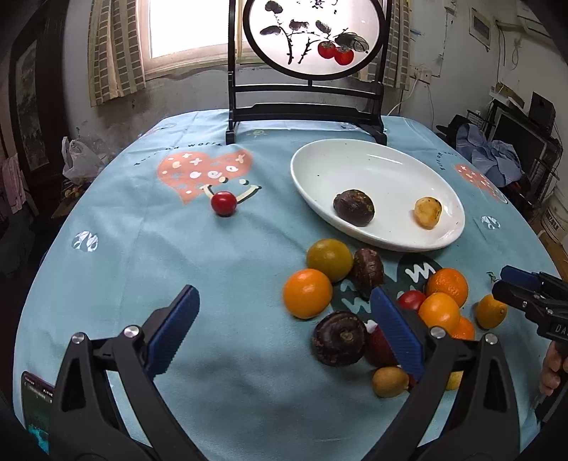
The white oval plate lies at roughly 321mm from the camera.
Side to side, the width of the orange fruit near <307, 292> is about 38mm.
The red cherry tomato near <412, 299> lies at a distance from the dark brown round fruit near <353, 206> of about 113mm.
